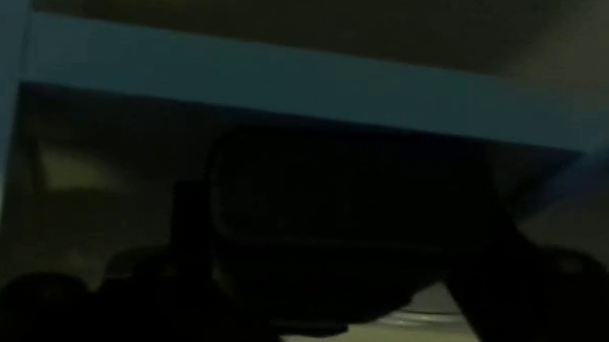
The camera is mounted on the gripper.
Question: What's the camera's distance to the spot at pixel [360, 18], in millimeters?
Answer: Roughly 494 millimeters.

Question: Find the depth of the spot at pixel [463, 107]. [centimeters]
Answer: About 14.3 centimeters.

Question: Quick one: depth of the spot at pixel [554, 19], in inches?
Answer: I'd say 19.5 inches.

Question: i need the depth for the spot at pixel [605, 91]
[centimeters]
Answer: Approximately 60.3 centimeters.

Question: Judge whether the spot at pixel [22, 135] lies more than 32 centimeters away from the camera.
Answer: No.

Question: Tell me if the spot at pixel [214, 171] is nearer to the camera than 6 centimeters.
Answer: No.

